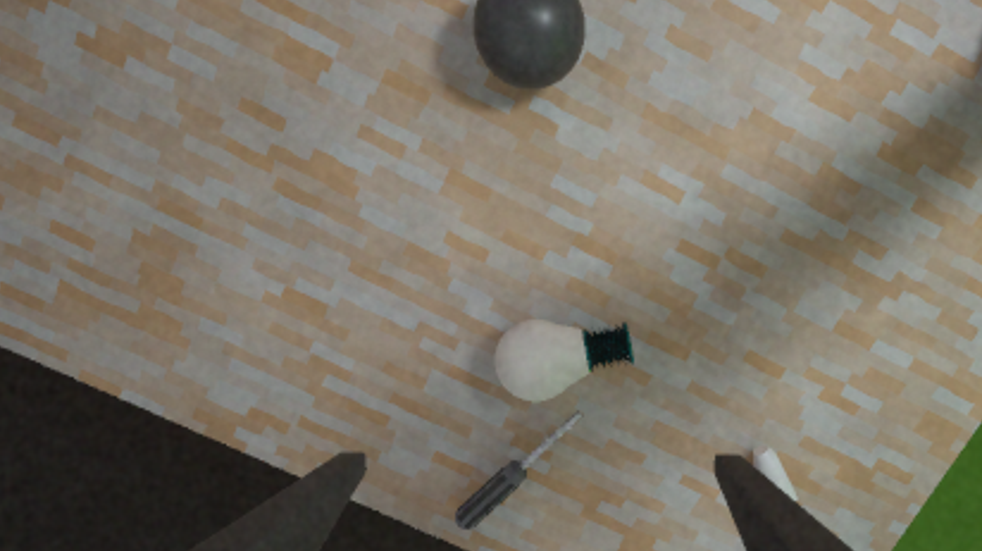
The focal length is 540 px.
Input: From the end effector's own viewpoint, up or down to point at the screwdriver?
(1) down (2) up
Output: 1
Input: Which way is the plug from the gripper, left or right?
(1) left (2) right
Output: 2
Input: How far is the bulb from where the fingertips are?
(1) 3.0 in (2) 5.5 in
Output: 2
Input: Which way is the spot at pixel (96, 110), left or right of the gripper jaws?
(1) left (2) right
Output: 1
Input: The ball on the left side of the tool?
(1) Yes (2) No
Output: 1
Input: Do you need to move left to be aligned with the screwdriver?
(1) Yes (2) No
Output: 1
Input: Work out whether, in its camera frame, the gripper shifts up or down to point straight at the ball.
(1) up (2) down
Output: 1
